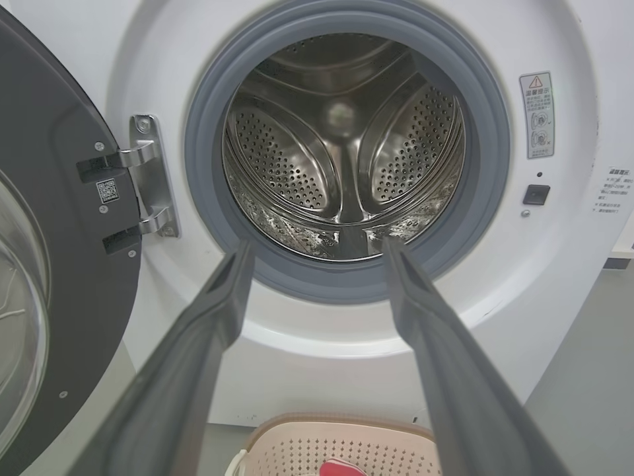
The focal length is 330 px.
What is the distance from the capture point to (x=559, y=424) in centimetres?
60.1

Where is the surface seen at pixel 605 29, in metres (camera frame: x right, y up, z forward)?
(0.236, 0.170, 0.239)

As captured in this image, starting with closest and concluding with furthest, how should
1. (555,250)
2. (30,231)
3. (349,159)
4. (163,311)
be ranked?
(30,231)
(555,250)
(163,311)
(349,159)

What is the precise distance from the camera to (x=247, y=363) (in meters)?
0.480

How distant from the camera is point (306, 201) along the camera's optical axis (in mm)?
827

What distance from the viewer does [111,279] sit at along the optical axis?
331 mm

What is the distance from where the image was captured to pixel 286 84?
0.692 meters

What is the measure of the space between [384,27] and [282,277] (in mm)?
297

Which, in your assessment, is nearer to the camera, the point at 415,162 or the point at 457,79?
the point at 457,79

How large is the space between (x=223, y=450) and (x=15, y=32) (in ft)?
2.026

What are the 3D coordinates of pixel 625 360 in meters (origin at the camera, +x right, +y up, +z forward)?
(0.729, -0.291, 0.720)

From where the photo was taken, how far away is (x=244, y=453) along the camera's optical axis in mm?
418

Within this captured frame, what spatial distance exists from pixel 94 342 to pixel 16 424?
115 millimetres

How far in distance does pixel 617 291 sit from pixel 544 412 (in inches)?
23.25

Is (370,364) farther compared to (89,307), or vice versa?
(370,364)

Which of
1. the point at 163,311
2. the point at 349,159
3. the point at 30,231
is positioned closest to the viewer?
the point at 30,231

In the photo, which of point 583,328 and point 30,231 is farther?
point 583,328

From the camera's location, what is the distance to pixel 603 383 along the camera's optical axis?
672 mm

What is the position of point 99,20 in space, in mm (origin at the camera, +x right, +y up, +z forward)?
(-190, 189, 269)

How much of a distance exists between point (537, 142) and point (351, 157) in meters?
0.503

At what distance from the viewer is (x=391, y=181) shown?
0.812 m

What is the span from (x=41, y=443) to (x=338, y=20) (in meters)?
0.493

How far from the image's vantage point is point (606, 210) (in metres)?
0.316
